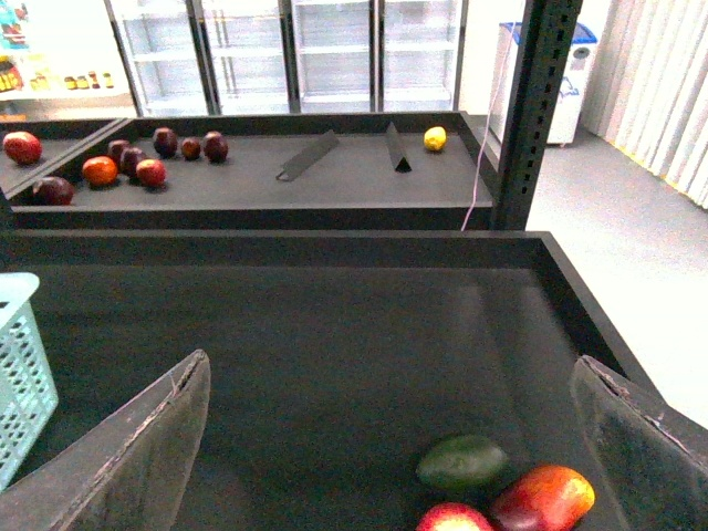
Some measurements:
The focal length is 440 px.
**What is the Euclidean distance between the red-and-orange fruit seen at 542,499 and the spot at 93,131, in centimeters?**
174.5cm.

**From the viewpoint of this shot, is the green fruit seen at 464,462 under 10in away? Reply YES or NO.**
NO.

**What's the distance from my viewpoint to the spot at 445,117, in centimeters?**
150.9cm.

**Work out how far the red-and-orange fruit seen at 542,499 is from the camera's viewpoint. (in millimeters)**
415mm.

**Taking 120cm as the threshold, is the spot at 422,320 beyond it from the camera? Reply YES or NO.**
NO.

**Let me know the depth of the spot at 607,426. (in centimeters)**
8.6cm.

